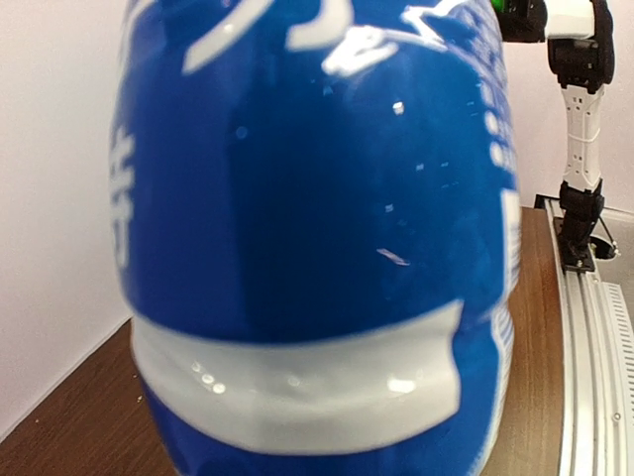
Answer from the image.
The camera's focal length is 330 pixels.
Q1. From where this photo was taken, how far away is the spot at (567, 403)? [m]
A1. approximately 0.299 meters

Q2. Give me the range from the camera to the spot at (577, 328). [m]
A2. approximately 0.386 meters

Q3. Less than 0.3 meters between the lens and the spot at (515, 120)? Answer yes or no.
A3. no

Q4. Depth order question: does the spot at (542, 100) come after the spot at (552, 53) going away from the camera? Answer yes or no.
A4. yes

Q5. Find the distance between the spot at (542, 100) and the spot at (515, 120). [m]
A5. approximately 0.086 meters

